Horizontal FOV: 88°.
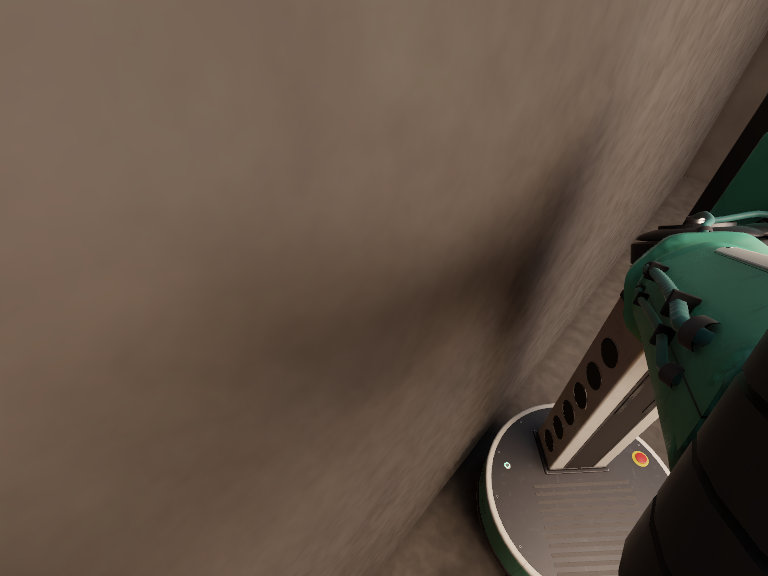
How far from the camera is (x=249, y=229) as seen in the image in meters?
0.241

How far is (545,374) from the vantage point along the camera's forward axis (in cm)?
176.5

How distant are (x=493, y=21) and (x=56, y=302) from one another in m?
0.351

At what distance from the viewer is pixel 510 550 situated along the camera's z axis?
1.109 meters

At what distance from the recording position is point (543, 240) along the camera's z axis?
2.560 ft

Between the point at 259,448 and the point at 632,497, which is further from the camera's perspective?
the point at 632,497

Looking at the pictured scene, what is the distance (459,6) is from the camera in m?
0.281

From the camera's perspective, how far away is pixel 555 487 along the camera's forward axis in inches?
47.50

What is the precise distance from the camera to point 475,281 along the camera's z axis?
0.599m

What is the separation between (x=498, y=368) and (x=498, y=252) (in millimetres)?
585

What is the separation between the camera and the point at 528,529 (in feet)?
3.726

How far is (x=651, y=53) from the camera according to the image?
2.289ft

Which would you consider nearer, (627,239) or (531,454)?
(531,454)

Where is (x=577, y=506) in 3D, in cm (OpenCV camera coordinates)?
(56.7, 64.1, 117.0)

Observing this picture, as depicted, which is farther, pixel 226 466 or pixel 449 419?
pixel 449 419

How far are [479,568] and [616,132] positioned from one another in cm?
133.2

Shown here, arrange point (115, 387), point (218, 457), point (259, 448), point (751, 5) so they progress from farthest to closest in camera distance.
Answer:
point (751, 5) > point (259, 448) > point (218, 457) > point (115, 387)

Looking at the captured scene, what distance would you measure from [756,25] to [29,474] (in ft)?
8.255

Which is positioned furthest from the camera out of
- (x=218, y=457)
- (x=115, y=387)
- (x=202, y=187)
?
(x=218, y=457)

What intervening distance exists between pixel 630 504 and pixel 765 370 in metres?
1.412

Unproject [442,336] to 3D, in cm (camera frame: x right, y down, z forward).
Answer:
(9.0, 7.4, 61.1)

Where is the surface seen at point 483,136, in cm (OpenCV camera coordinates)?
(10.0, -15.2, 39.9)

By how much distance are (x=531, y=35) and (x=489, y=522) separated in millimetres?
1289
